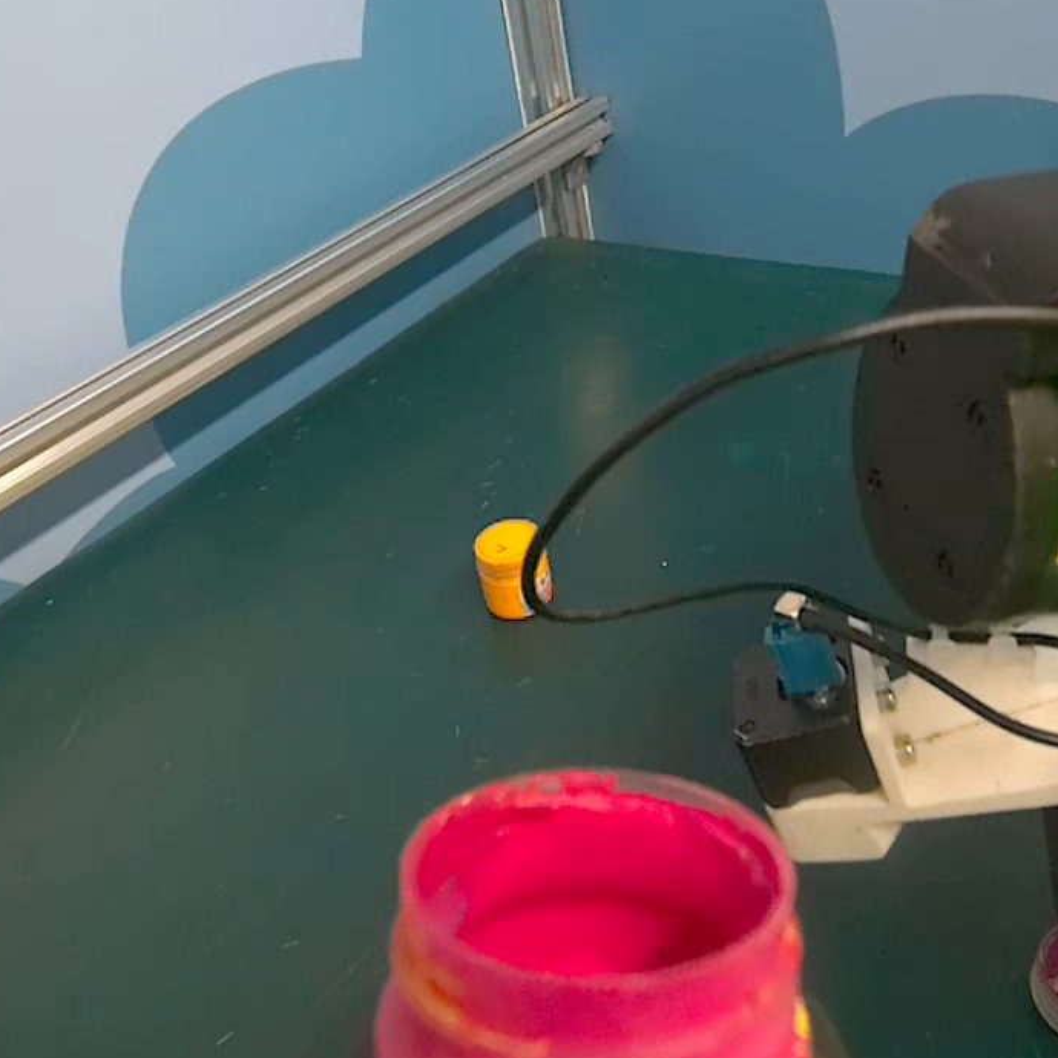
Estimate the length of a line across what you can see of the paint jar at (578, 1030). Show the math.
Actual size: about 2.8 cm
Opposite edges: (376, 1030), (805, 1030)
Size in pixels = 805 - 376 = 429 px
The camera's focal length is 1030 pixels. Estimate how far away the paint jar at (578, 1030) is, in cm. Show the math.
Depth = focal length * actual size / size in pixels = 1030 * 2.8 / 429 = 6.7 cm
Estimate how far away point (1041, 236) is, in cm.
17.4
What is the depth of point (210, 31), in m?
0.617
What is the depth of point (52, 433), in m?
0.553
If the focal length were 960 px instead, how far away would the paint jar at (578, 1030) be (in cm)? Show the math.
Depth = focal length * actual size / size in pixels = 960 * 2.8 / 429 = 6.3 cm
